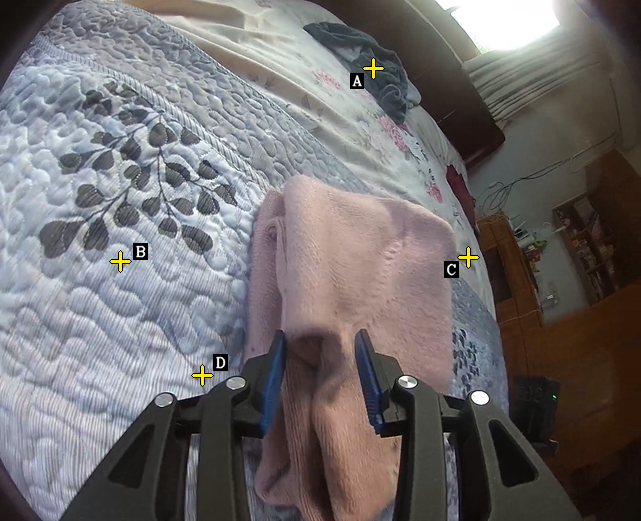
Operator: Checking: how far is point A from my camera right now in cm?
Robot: Approximately 69.2 cm
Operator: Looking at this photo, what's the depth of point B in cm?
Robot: Approximately 11.3 cm
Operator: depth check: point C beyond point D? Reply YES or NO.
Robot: YES
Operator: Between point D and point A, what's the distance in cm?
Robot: Approximately 105.9 cm
